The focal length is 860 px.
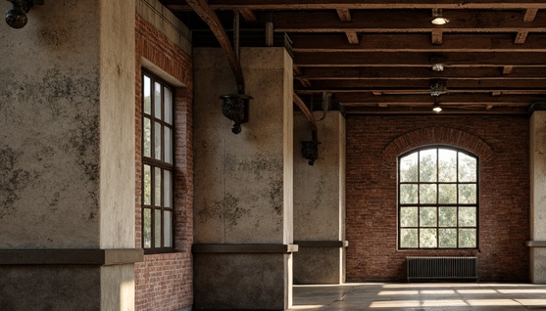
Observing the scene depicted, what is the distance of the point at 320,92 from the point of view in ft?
58.8

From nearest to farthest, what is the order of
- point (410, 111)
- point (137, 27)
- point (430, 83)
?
1. point (137, 27)
2. point (430, 83)
3. point (410, 111)

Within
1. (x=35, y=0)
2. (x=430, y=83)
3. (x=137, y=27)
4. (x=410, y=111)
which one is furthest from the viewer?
(x=410, y=111)

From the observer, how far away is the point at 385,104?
19812mm

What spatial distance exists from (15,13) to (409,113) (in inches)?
618

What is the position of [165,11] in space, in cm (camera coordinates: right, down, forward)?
(-139, -191, 1179)

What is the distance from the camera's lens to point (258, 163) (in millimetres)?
12764

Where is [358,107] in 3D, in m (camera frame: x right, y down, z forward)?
(2.05, -1.16, 20.61)

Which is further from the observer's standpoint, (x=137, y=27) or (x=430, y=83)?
(x=430, y=83)

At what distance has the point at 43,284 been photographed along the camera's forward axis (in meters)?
6.77

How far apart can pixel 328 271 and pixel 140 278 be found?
928cm

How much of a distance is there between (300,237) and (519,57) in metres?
6.87

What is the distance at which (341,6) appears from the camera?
11454 millimetres

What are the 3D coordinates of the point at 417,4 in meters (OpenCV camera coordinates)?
(1.89, -1.99, 11.23)

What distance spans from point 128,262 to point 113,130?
3.56 ft

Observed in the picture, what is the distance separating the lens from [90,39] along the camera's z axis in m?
6.83

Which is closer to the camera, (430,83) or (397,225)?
(430,83)

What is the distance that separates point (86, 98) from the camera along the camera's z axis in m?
6.81

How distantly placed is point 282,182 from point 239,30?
2.27 metres

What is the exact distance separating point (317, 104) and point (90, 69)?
12.7m

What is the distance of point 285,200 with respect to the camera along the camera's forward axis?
41.9 ft

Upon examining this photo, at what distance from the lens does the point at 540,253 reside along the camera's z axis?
61.8ft

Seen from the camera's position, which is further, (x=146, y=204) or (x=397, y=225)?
(x=397, y=225)
